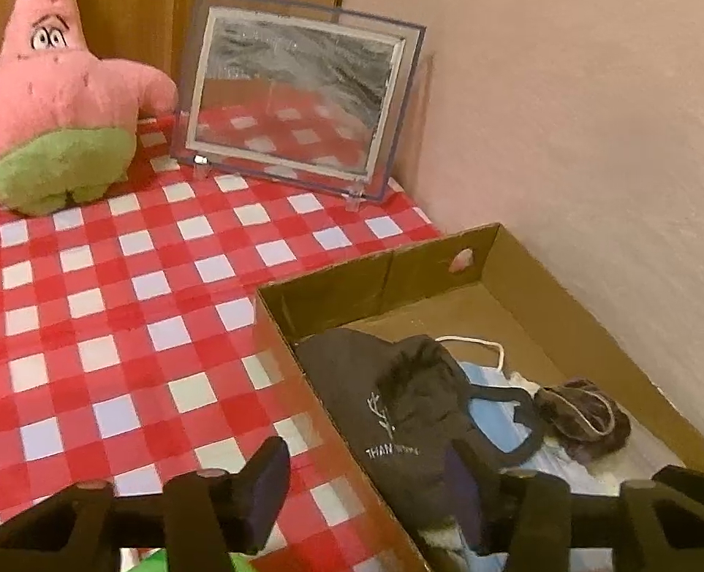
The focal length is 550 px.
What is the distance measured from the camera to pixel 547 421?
0.294 metres

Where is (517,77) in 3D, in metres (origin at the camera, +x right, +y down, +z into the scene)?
(0.130, -0.167, 0.399)

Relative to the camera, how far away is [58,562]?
0.203 ft

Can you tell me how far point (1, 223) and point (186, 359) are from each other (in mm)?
244

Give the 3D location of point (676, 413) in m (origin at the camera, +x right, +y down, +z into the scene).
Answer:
(0.218, 0.084, 0.313)

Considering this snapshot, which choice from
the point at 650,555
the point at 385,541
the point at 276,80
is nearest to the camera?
the point at 650,555

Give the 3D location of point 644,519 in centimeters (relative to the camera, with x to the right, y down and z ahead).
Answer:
(4.8, 3.8, 7.4)

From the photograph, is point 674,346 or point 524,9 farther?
point 524,9

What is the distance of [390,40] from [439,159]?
12.5 centimetres

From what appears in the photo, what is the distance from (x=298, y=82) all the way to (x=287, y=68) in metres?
0.017

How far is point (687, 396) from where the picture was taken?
31.2cm

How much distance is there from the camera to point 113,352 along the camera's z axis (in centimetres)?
35.9

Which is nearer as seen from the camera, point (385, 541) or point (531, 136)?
point (385, 541)

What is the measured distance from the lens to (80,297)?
1.276 feet

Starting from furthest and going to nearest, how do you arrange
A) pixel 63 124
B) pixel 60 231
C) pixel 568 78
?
pixel 60 231, pixel 63 124, pixel 568 78

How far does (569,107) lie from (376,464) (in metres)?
0.283

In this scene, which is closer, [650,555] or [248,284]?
[650,555]

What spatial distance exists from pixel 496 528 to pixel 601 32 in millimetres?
344

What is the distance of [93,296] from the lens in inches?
15.42

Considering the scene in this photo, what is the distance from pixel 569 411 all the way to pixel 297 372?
0.505 ft

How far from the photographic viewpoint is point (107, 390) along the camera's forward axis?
33.6 centimetres

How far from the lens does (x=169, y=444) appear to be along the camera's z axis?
1.041 ft

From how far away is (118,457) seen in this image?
303 millimetres
